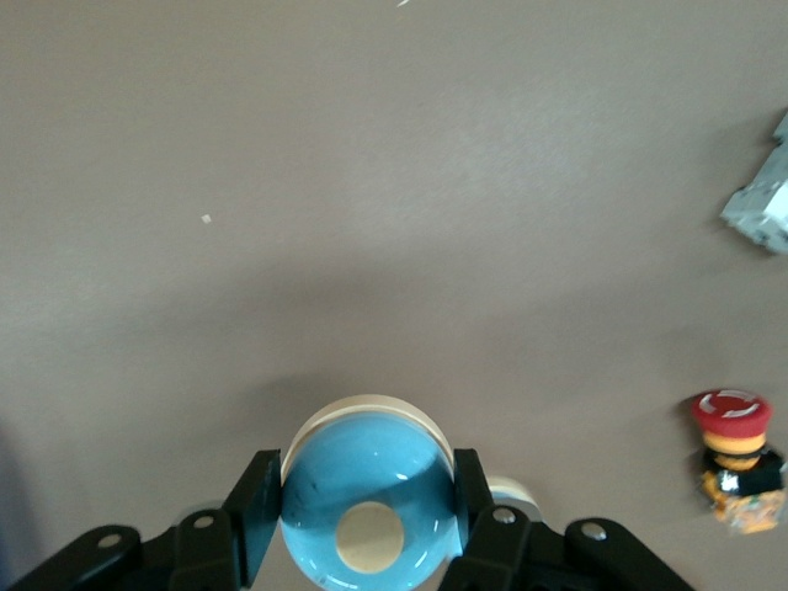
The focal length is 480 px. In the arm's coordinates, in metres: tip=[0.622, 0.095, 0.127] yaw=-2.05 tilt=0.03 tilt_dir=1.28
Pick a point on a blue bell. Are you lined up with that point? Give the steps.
Blue bell: pixel (366, 495)
Spot straight below the gripper: (365, 470)
Gap right in the image ≈ 0.003 m
Gap up in the image ≈ 0.008 m (as if seen from straight overhead; perspective puts the point's pixel below the landing spot)
Image right, in the arm's axes = (cos(yaw), sin(yaw)) = (cos(-2.05), sin(-2.05)) = (-0.461, -0.887)
Image up, in the arm's axes = (-sin(yaw), cos(yaw)) = (0.887, -0.461)
Move = gap right × image right + gap up × image up = 0.003 × (-0.461, -0.887) + 0.008 × (0.887, -0.461) = (0.006, -0.006) m
Target = tip + move = (0.622, 0.095) + (0.006, -0.006) = (0.628, 0.089) m
Distance to move = √(0.006² + (-0.006)²) = 0.008 m
Lined up (within 0.02 m)? 0.008 < 0.02, so yes
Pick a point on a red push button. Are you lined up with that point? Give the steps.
Red push button: pixel (736, 457)
Spot straight below the gripper: (365, 470)
Gap right in the image ≈ 0.203 m
Gap up in the image ≈ -0.048 m (as if seen from straight overhead; perspective puts the point's pixel above the landing spot)
Image right, in the arm's axes = (cos(yaw), sin(yaw)) = (cos(-2.05), sin(-2.05)) = (-0.461, -0.887)
Image up, in the arm's axes = (-sin(yaw), cos(yaw)) = (0.887, -0.461)
Move = gap right × image right + gap up × image up = 0.203 × (-0.461, -0.887) + (-0.048) × (0.887, -0.461) = (-0.136, -0.158) m
Target = tip + move = (0.622, 0.095) + (-0.136, -0.158) = (0.486, -0.063) m
Distance to move = √((-0.136)² + (-0.158)²) = 0.208 m
Lined up (within 0.02 m)? 0.208 ≥ 0.02, so no
